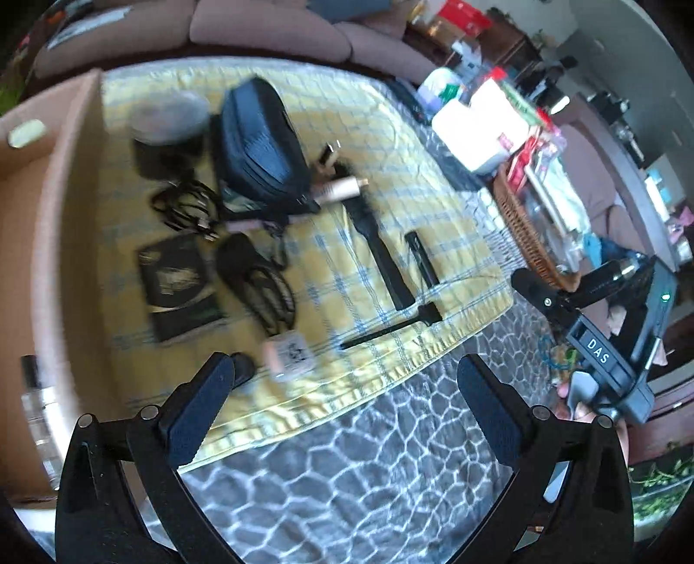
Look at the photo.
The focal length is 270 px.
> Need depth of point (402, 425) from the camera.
Looks like 9.2 inches.
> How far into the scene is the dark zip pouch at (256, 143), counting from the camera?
About 7.7 inches.
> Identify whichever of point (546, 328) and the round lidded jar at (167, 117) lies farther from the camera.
Point (546, 328) is further.
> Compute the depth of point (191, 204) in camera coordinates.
It's 8.3 inches away.
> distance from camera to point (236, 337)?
Around 7.9 inches.
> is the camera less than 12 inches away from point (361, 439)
Yes
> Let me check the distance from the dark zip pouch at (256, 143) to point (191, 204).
My estimate is 3.3 inches.
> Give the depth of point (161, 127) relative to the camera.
6.8 inches, roughly.
